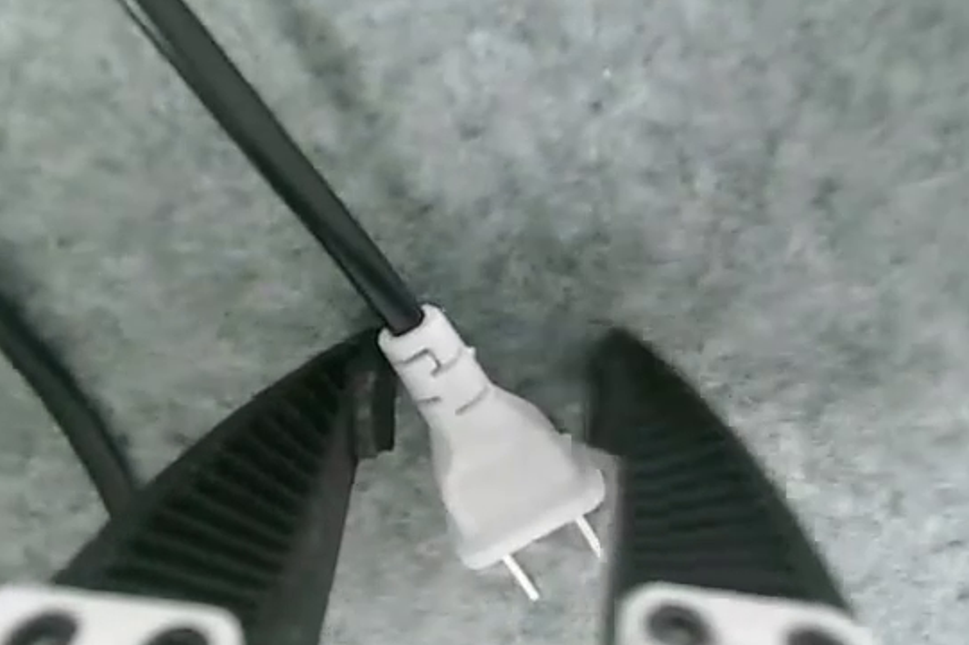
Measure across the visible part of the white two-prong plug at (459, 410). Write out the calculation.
True span ≈ 3.4 cm
Endpoints: (407, 333), (543, 535)
Span in pixels = √((543 − 407)² + (535 − 333)²) = 244 px
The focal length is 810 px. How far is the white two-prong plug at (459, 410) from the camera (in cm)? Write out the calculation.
Depth = focal length × true span ÷ span in pixels = 810 × 3.4 ÷ 244 = 11.3 cm
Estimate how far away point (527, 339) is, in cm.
12.3
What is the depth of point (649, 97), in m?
0.111
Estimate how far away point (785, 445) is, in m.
0.137
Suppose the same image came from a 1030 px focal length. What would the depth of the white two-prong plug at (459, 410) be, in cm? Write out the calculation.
Depth = focal length × true span ÷ span in pixels = 1030 × 3.4 ÷ 244 = 14.4 cm
